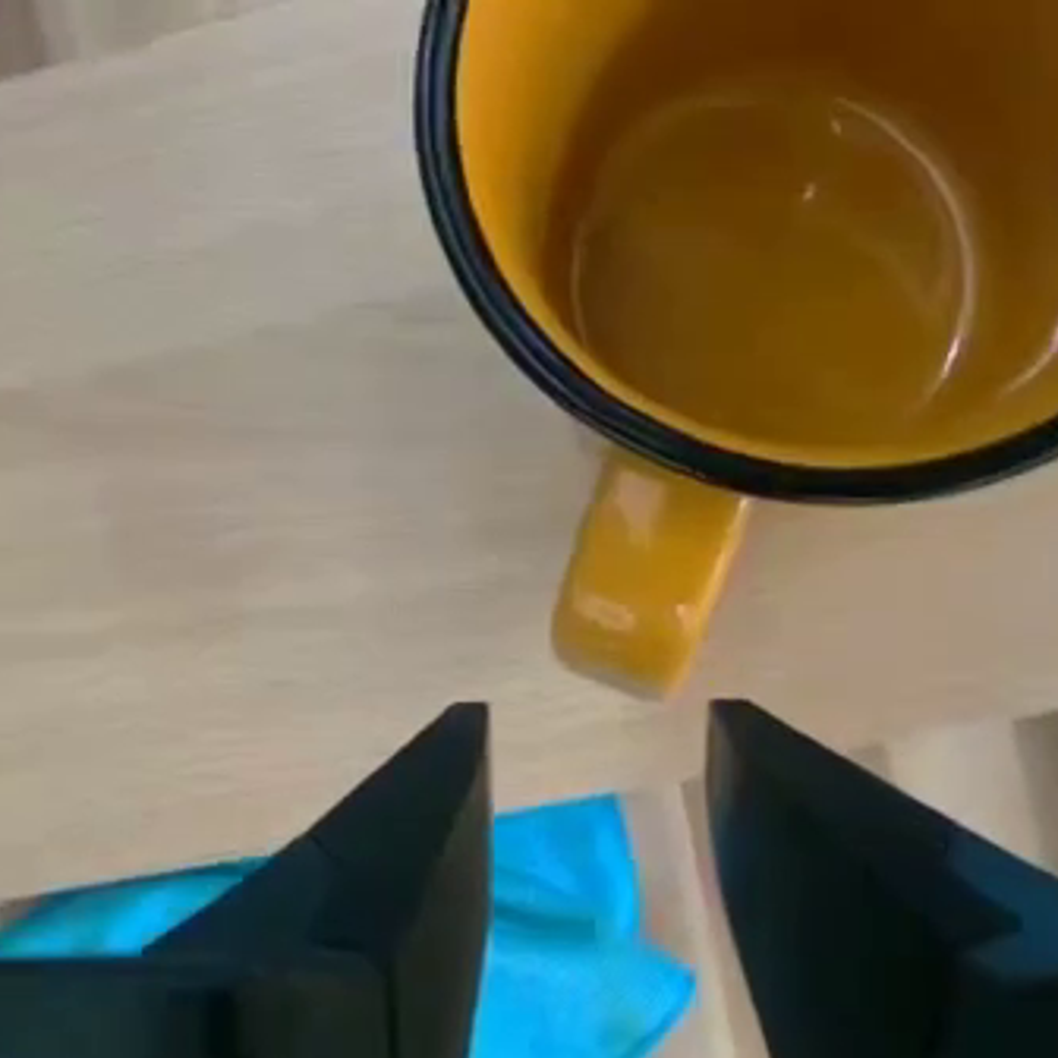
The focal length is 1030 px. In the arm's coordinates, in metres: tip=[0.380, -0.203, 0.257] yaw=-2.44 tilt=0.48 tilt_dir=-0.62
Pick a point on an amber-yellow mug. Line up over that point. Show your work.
Amber-yellow mug: at (858, 218)
Going straight down, the gripper lands at: (627, 707)
Offset right in the image ≈ 0.048 m
Offset up in the image ≈ 0.098 m
Image right, in the arm's axes = (cos(yaw), sin(yaw)) = (cos(-2.44), sin(-2.44)) = (-0.764, -0.645)
Image up, in the arm's axes = (-sin(yaw), cos(yaw)) = (0.645, -0.764)
Move = offset right * image right + offset up * image up = 0.048 * (-0.764, -0.645) + 0.098 * (0.645, -0.764) = (0.027, -0.106) m
New position = tip + move = (0.380, -0.203) + (0.027, -0.106) = (0.407, -0.309) m
Distance to move = sqrt(0.027^2 + (-0.106)^2) = 0.109 m
Lined up to begin with (within 0.02 m)? 0.109 >= 0.02, so no
